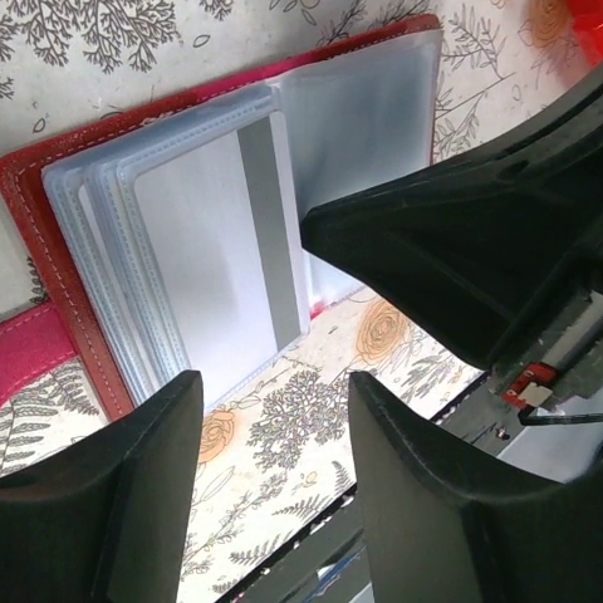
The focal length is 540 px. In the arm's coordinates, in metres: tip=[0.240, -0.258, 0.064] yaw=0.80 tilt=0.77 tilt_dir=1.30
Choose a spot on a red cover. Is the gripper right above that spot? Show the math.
Red cover: at (18, 170)
Spot straight below the gripper: (208, 323)
Error right in the picture: about -0.042 m
Error up in the picture: about 0.054 m
Picture right, in the arm's axes = (cos(yaw), sin(yaw)) = (cos(0.80), sin(0.80)) = (0.697, 0.717)
Picture up, in the arm's axes = (-sin(yaw), cos(yaw)) = (-0.717, 0.697)
Move = error right * picture right + error up * picture up = -0.042 * (0.697, 0.717) + 0.054 * (-0.717, 0.697) = (-0.068, 0.008) m
Goal = tip + move = (0.240, -0.258) + (-0.068, 0.008) = (0.172, -0.250) m
Length of the move = sqrt((-0.068)^2 + 0.008^2) = 0.068 m
Lined up (within 0.02 m)? 0.068 >= 0.02, so no
